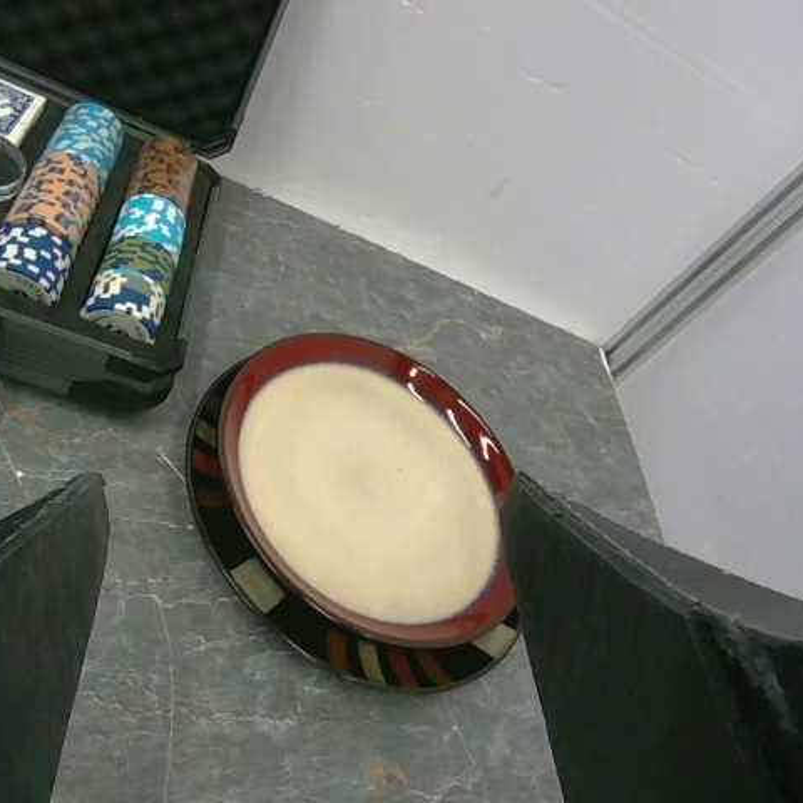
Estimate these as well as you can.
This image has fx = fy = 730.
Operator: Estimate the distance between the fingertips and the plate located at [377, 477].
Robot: 281mm.
